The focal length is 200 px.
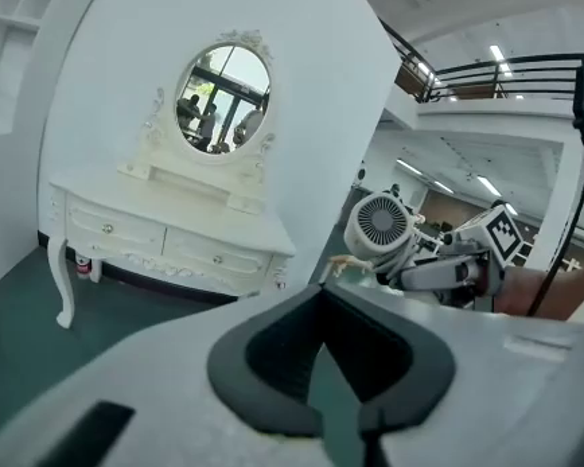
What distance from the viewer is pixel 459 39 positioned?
2108mm

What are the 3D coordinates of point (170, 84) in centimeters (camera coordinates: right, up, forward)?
(-61.0, 67.4, 74.0)

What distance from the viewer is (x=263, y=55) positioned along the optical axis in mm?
769

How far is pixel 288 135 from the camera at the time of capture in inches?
39.82

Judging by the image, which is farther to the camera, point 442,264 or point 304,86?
point 304,86

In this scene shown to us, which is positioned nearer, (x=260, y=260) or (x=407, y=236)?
(x=407, y=236)

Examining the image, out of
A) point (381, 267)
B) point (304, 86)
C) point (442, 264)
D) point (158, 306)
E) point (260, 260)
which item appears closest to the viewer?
point (442, 264)

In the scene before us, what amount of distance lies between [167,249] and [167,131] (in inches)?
22.68

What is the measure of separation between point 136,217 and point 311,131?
0.930 meters

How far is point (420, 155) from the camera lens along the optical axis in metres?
3.679

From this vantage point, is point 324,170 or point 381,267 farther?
point 324,170

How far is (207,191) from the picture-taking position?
980 mm

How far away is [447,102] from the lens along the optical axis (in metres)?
1.954

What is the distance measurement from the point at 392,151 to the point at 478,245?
4077 millimetres

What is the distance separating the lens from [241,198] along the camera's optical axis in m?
0.985

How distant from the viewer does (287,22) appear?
702 mm

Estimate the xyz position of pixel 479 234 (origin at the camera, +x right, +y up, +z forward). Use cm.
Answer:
(23.2, -1.3, 19.6)

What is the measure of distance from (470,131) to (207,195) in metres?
2.906

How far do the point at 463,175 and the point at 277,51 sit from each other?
4599 mm

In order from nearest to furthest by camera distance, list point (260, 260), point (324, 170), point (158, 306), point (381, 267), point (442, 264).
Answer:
point (442, 264) → point (381, 267) → point (260, 260) → point (324, 170) → point (158, 306)

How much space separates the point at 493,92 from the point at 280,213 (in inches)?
117.48

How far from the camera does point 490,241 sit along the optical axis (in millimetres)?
183

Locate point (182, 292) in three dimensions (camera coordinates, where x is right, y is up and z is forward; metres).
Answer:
(-0.870, -0.492, 1.571)
